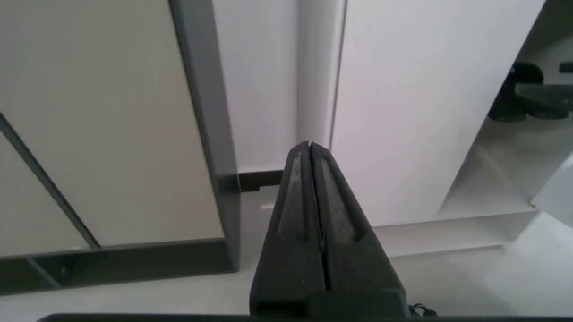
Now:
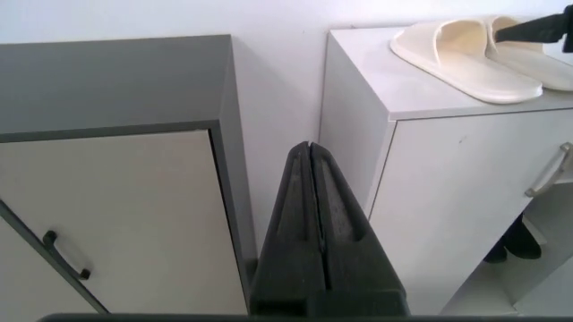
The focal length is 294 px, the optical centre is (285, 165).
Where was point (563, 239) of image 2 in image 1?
out of view
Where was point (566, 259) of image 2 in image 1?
out of view
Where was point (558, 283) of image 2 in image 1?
out of view
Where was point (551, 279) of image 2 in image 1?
out of view
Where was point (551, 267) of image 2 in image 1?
out of view
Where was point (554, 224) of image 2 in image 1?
out of view
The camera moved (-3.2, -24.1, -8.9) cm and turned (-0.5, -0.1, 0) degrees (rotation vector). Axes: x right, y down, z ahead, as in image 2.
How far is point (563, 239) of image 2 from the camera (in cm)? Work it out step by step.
Same point in image 1: out of view, so can't triangulate
Depth by eye: about 47.3 cm
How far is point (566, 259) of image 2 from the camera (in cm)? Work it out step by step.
Same point in image 1: out of view, so can't triangulate
Depth by eye: about 47.0 cm
